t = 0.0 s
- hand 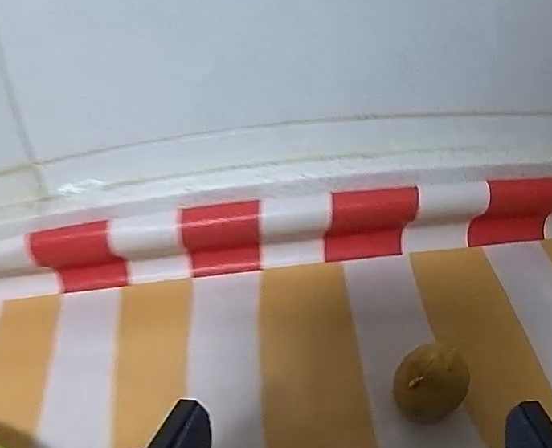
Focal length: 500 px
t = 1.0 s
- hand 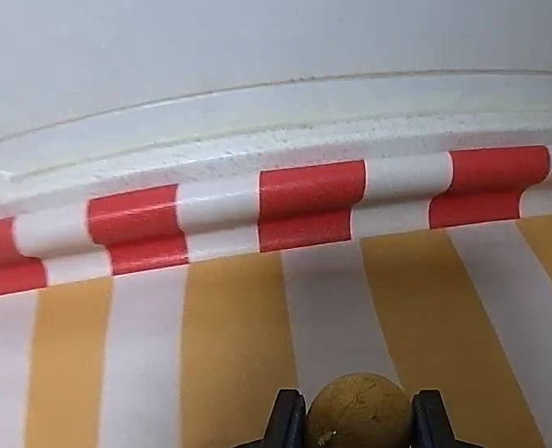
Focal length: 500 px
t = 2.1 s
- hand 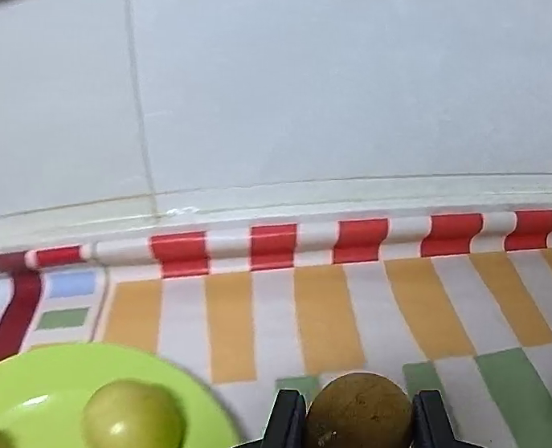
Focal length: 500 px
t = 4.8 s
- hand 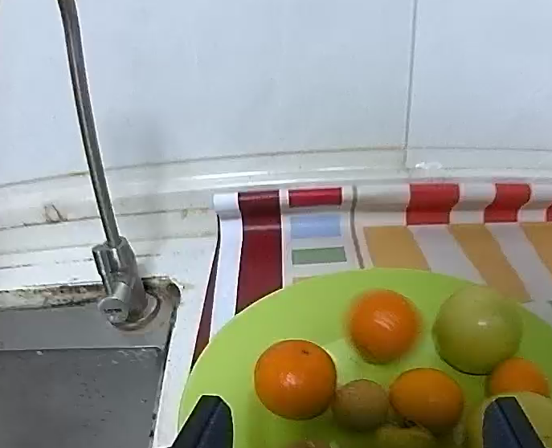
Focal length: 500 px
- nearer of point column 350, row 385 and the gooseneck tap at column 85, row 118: Point column 350, row 385.
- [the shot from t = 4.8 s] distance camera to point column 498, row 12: 33.2 centimeters.
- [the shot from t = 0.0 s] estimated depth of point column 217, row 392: 17.9 centimeters.
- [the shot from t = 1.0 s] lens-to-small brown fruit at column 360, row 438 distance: 10.0 centimeters.
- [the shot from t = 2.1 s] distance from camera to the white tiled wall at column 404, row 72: 32.8 centimeters.
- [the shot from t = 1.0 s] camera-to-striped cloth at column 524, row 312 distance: 16.3 centimeters.
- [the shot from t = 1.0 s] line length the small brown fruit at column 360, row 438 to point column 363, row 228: 10.9 centimeters.
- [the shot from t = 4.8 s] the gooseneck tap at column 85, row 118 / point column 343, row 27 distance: 19.3 centimeters.
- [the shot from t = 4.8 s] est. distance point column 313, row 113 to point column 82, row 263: 22.7 centimeters.
